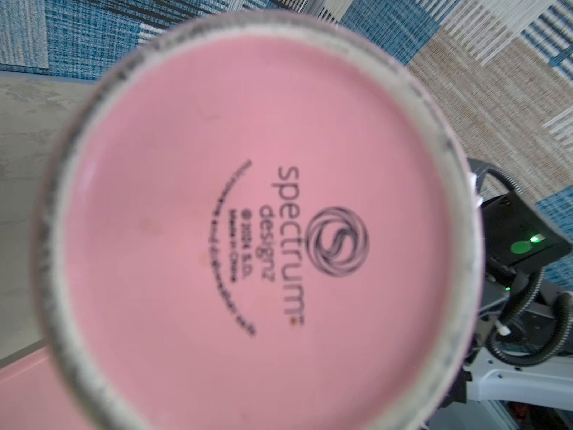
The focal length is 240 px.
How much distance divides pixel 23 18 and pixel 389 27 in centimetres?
71.7

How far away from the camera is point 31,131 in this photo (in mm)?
326

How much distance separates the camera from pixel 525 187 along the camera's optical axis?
539 millimetres

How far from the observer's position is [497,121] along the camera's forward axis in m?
0.533

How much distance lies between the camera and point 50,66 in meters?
0.400

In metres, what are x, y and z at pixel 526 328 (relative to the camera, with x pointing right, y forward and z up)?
(0.255, 0.272, -0.113)

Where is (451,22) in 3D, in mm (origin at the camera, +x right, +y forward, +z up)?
(359, 528, 391)

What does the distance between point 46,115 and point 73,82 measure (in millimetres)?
98

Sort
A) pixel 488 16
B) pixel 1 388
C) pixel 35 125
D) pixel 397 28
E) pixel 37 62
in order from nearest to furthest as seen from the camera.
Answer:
1. pixel 1 388
2. pixel 35 125
3. pixel 37 62
4. pixel 488 16
5. pixel 397 28

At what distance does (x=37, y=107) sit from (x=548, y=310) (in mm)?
712

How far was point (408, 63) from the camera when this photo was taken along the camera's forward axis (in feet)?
1.939

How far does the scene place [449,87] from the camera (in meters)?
0.561

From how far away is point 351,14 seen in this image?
2.062 ft

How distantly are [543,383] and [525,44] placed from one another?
54.8cm

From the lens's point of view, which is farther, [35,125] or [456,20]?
[456,20]

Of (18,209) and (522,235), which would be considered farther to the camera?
(18,209)

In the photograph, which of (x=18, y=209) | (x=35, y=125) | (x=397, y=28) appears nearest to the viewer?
(x=18, y=209)

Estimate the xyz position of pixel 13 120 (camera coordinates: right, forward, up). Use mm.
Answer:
(-388, 319, 126)

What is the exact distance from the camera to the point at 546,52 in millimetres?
468

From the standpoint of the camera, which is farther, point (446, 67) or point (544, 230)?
point (446, 67)

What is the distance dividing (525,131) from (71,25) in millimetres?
874

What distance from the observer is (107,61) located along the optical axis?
0.455 meters

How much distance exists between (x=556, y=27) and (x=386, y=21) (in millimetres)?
311
